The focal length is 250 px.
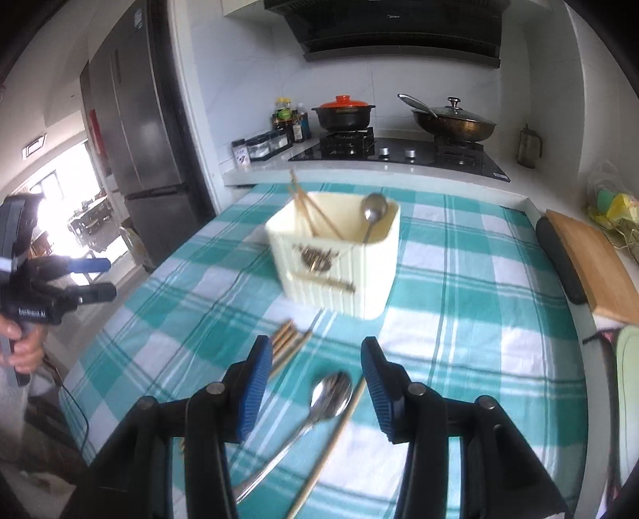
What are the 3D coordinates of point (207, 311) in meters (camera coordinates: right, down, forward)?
(-0.184, 0.061, 0.385)

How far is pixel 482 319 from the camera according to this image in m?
0.295

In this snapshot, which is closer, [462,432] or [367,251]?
[462,432]

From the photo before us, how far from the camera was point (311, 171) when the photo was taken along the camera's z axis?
70.4cm

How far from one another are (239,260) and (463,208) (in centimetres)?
55.0

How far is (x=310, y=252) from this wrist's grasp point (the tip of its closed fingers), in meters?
0.173

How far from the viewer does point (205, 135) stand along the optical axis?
2.334ft

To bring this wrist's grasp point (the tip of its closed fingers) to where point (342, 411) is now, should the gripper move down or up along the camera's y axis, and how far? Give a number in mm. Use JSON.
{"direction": "down", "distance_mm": 113}

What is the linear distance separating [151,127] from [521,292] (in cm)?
132.2

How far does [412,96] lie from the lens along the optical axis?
0.838m

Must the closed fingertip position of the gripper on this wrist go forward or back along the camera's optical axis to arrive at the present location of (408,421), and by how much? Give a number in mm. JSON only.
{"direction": "back", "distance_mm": 63}

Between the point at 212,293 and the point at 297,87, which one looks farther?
the point at 297,87

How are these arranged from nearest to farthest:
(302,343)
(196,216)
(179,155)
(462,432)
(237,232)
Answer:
(462,432)
(302,343)
(237,232)
(179,155)
(196,216)

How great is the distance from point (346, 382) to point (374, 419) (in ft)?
0.177

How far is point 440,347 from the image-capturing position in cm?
27.9

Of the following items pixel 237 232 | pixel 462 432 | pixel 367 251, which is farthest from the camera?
pixel 237 232

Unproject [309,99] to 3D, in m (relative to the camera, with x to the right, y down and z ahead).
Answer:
(-0.030, -0.909, 1.027)

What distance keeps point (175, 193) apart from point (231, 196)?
12.07 inches

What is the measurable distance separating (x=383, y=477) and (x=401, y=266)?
0.328 meters

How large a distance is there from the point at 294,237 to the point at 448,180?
1.665 ft

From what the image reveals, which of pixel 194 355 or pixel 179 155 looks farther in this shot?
pixel 179 155

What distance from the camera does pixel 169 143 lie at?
2.494 ft

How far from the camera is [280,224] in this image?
34.1cm

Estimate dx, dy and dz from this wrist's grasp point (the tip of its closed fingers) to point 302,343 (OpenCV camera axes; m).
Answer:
(-0.019, 0.053, 0.188)

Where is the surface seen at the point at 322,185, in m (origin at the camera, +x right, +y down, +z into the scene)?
(0.022, -0.274, 0.704)

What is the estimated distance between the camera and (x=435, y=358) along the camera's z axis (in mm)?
270

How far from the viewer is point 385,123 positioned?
98.5cm
